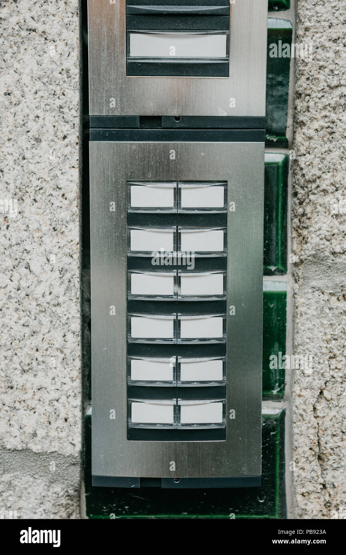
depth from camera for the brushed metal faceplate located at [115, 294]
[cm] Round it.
Maybe 42 cm.
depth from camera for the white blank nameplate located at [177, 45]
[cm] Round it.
Maybe 40 cm.
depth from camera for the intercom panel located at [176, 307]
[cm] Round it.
Maybe 42 cm.
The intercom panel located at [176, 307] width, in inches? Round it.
Something like 5 in.
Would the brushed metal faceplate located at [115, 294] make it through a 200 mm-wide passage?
Yes.
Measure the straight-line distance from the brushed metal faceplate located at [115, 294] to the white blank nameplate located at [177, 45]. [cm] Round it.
Roughly 17 cm.
